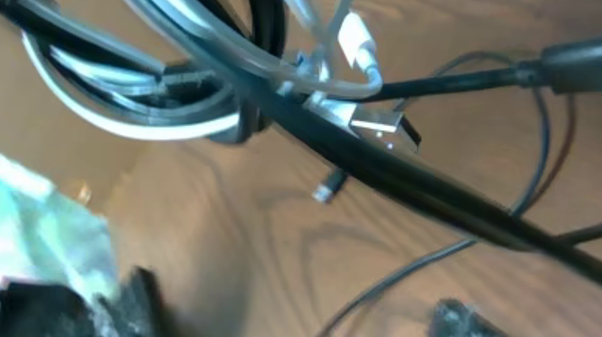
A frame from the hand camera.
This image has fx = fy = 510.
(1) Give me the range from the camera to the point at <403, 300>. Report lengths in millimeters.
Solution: 318 millimeters
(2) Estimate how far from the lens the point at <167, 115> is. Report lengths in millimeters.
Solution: 142 millimeters
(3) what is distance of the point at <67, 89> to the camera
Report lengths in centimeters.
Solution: 15.0 centimeters
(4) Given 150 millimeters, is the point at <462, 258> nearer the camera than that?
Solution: no
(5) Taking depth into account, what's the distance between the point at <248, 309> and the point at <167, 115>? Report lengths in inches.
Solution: 12.7 inches
